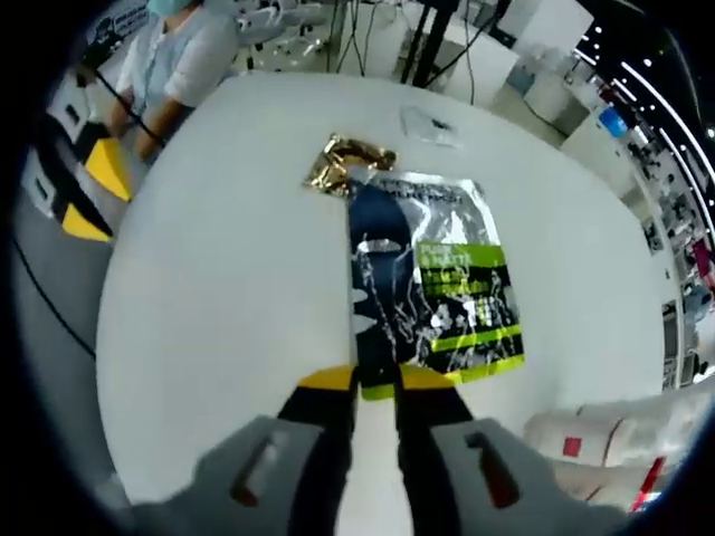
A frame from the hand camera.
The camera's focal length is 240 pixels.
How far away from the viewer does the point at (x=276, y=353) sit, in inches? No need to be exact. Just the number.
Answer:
5
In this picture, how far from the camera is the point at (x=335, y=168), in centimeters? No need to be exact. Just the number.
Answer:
17
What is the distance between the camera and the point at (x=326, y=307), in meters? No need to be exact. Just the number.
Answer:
0.13
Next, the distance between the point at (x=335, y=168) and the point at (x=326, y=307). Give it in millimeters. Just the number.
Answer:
105
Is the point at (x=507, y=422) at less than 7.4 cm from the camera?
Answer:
No.
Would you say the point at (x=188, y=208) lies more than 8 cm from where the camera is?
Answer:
Yes.
